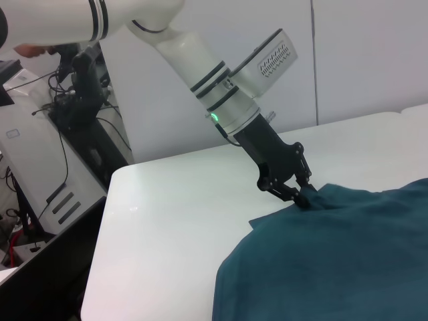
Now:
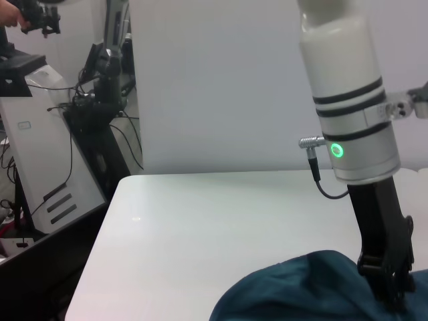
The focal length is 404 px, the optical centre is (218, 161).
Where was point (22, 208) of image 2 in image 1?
[28, 214]
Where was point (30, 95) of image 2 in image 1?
[12, 102]
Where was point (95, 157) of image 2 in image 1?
[88, 152]
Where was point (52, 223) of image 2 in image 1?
[60, 223]
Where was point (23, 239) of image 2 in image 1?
[35, 244]
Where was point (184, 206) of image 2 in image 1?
[178, 188]
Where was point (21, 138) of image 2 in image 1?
[12, 147]
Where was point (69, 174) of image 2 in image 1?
[66, 174]
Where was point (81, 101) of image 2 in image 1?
[64, 99]
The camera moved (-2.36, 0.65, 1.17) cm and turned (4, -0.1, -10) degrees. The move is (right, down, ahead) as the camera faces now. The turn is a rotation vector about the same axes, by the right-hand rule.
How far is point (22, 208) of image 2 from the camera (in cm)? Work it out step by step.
Match in image 1: (28, 214)
Lens distortion: small
Corrected for the turn = (28, 214) rotated by (-4, 0.1, 10) degrees = (18, 209)
Parallax in x = 18 − 22 = -4 px, too small to triangulate
Depth ≈ 179.9 cm
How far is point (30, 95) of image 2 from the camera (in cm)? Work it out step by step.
Match in image 1: (12, 102)
Lens distortion: small
Corrected for the turn = (12, 102) rotated by (-4, 0.1, 10) degrees = (26, 96)
Parallax in x = 26 − 30 = -4 px, too small to triangulate
Depth ≈ 162.4 cm
